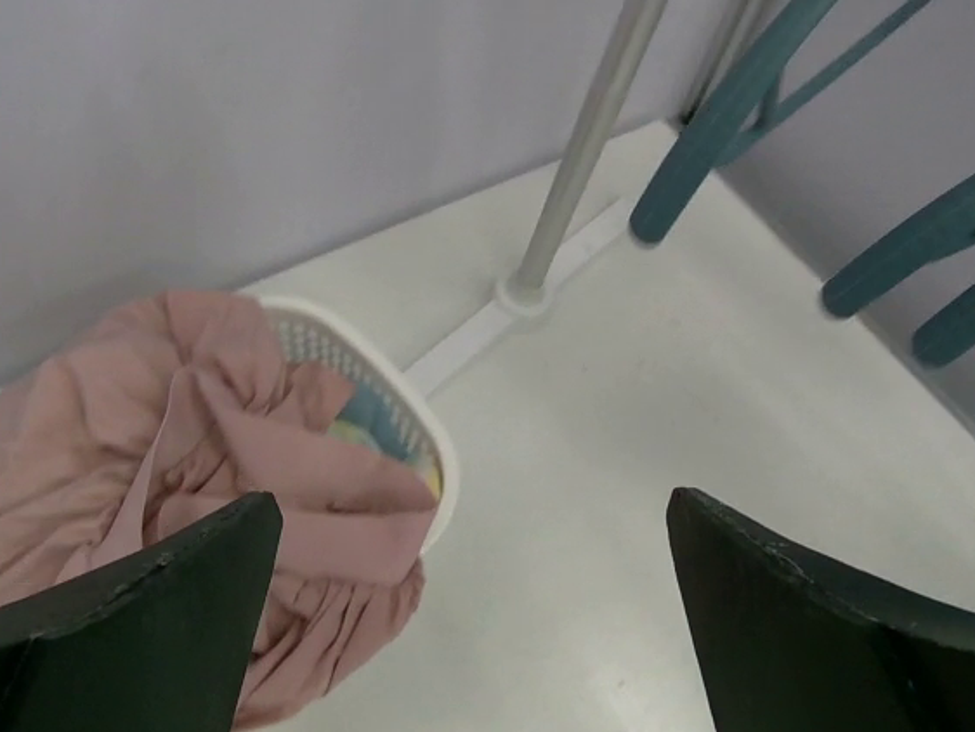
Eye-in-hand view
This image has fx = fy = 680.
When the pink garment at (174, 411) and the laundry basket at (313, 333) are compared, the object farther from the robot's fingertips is the laundry basket.
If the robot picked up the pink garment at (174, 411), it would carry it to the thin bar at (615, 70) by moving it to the right in the frame.
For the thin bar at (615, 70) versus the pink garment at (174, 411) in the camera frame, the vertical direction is up.
